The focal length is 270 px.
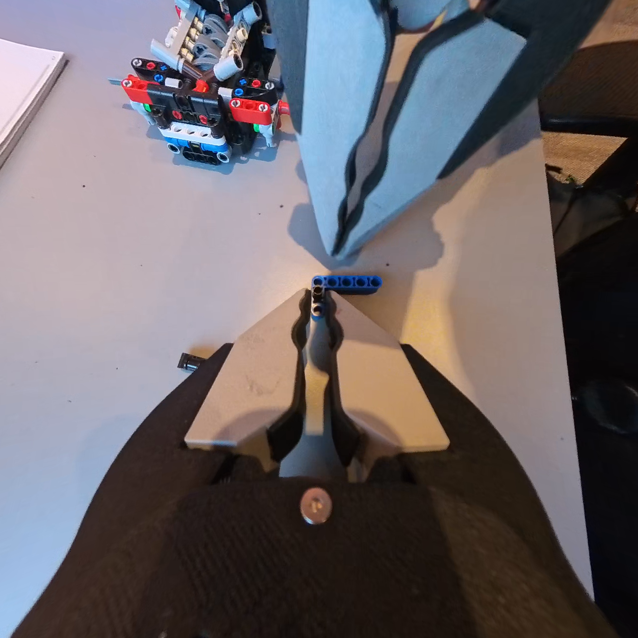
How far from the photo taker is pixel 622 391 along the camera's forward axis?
0.149 meters

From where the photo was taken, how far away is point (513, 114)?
86mm

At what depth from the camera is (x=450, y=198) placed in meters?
0.172

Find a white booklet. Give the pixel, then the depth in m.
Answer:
(24, 96), 0.178 m

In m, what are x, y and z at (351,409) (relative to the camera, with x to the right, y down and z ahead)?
(0.009, 0.024, 0.072)

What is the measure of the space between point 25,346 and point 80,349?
0.029 meters

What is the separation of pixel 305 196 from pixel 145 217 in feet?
0.328

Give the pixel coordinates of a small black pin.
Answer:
(189, 362)

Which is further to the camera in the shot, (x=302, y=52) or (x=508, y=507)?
(x=302, y=52)

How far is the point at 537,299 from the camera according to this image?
157mm

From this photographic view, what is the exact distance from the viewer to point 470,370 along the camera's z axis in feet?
0.481

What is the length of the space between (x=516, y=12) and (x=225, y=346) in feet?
0.414

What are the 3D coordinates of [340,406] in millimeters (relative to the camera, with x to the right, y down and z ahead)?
(6, 24, 73)

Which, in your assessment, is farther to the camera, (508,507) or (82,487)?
(82,487)

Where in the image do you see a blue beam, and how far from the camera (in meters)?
(347, 282), 0.154 meters

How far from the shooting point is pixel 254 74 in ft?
0.544

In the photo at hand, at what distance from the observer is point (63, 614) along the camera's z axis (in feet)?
0.132

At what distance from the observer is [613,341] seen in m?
0.159

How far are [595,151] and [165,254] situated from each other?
1.527m

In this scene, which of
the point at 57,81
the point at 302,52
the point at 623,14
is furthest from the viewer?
the point at 623,14

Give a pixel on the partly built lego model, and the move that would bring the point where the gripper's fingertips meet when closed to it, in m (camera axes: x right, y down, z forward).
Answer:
(203, 100), offset (-0.061, -0.101, -0.010)
